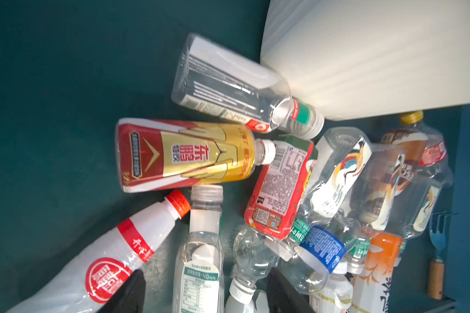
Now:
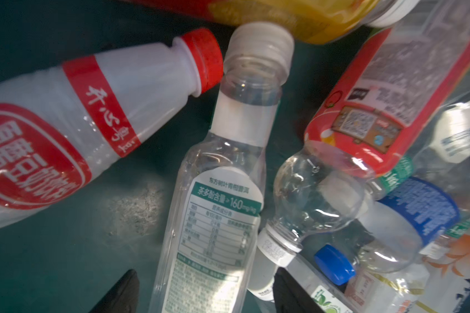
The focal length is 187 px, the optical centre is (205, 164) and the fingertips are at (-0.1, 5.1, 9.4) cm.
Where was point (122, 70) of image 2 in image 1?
[143, 222]
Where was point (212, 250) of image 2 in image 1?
[198, 303]
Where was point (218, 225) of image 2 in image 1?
[199, 289]
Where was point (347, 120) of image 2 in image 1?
[258, 214]
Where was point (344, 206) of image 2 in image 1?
[269, 259]
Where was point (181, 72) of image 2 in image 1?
[168, 213]
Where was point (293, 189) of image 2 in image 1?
[244, 250]
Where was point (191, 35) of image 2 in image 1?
[171, 194]
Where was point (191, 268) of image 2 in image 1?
out of view
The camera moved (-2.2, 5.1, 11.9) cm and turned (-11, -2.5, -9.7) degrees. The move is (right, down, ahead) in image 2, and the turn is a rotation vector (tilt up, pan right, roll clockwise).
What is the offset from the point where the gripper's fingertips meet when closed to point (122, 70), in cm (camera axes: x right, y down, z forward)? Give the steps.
Match in image 1: (143, 222)
Lens distortion: small, but non-square pixels can throw off triangulation
Depth by eye ≈ 8.2 cm
Right of the camera ≈ -3.7 cm
Down from the camera ≈ -3.9 cm
From the fingertips = (right, down, depth) - fingertips = (-3.7, -3.9, 8.2) - (-0.1, 5.1, 9.4) = (-3.6, -9.0, -1.2) cm
Between the fingers? no
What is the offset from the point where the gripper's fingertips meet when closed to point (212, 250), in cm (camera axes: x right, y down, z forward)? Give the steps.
Match in image 1: (198, 303)
Lens distortion: small, but non-square pixels can throw off triangulation
Depth by eye ≈ 9.7 cm
Right of the camera ≈ 0.4 cm
Down from the camera ≈ 4.2 cm
From the fingertips = (right, down, depth) - fingertips = (0.4, 4.2, 9.7) - (-0.1, 5.1, 9.4) = (0.5, -0.9, 0.3) cm
Between the fingers? maybe
